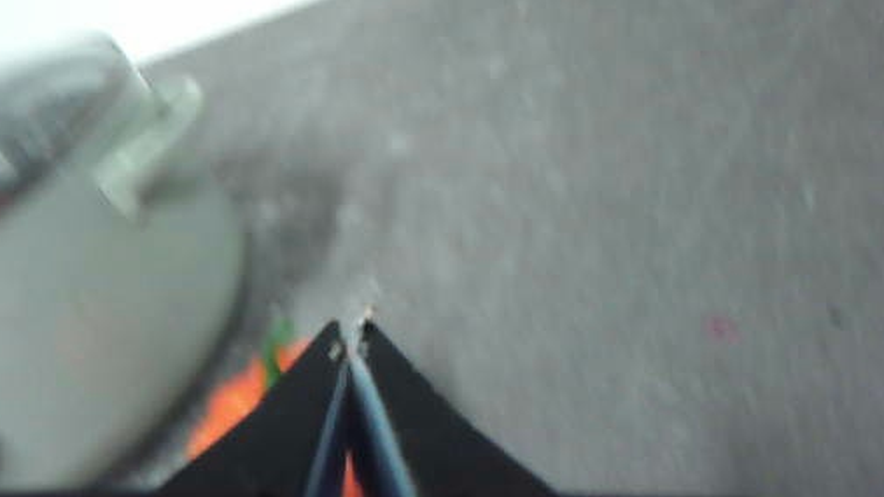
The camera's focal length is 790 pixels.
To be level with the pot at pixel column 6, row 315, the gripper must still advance 14.7 centimeters.
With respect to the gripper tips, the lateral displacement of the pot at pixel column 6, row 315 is 13.0 centimeters to the left.
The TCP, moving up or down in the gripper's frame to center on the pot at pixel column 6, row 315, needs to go 8.1 centimeters down.
